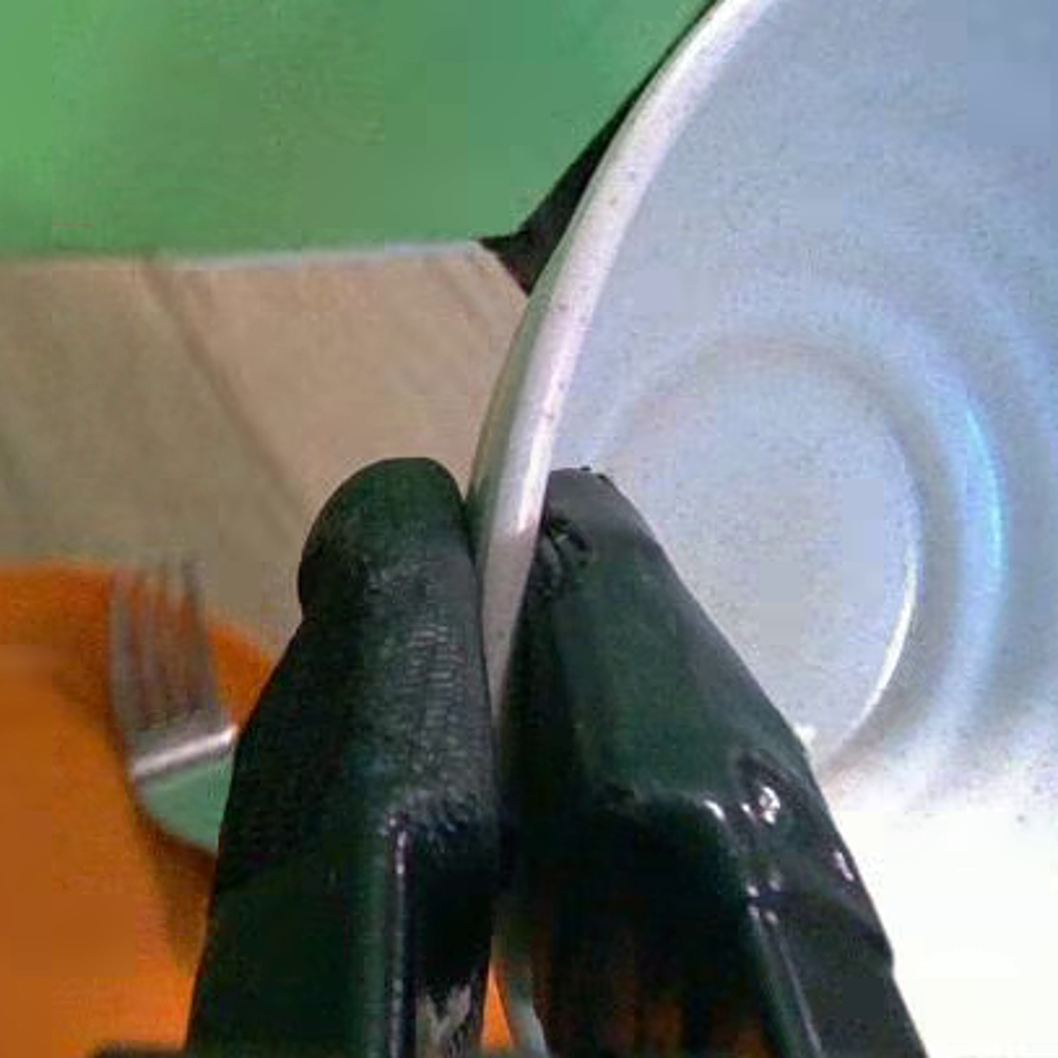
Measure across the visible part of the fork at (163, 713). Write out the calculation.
Real size ≈ 2.6 cm
Opposite edges: (115, 726), (221, 699)
Size in pixels = √((221 − 115)² + (726 − 699)²) = 109 px
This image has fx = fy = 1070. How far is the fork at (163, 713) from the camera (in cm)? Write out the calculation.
Distance = focal length × real size / size in pixels = 1070 × 2.6 / 109 = 25.5 cm
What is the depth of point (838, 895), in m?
0.060
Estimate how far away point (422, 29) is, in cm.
34.4
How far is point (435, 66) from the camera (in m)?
0.366
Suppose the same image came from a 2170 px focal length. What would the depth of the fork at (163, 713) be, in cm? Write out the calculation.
Distance = focal length × real size / size in pixels = 2170 × 2.6 / 109 = 51.8 cm
